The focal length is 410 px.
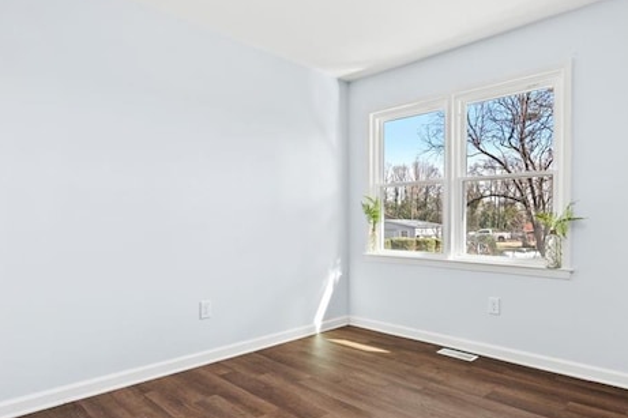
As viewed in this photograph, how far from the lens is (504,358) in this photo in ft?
9.97

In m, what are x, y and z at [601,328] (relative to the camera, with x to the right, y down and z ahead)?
(1.90, 0.79, 2.59)

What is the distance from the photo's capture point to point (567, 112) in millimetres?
2791

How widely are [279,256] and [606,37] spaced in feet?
9.44

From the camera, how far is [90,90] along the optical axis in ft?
8.82

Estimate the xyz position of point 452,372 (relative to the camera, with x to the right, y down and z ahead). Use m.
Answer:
(0.99, 1.16, 2.84)

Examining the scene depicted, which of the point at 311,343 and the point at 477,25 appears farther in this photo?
the point at 311,343

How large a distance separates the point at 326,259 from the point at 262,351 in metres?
1.10

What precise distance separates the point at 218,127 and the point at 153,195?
0.75m

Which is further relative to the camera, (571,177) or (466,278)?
(466,278)

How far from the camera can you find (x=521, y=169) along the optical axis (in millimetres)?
3089

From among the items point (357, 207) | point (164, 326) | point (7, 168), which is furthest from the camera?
point (357, 207)

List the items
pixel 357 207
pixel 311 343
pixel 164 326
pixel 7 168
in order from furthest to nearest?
pixel 357 207 > pixel 311 343 > pixel 164 326 > pixel 7 168

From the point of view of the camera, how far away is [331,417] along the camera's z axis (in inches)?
88.7

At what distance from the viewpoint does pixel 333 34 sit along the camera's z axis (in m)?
3.25

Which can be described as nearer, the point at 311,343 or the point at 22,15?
the point at 22,15

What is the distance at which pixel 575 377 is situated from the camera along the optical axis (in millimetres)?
2664

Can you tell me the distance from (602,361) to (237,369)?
2.51 meters

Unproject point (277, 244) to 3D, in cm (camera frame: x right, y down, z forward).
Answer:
(-31, 32, 365)

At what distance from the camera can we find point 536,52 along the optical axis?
2963 millimetres

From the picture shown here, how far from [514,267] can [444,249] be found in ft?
2.11

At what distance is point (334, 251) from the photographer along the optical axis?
4.15 meters

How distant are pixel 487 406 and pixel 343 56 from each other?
292 centimetres
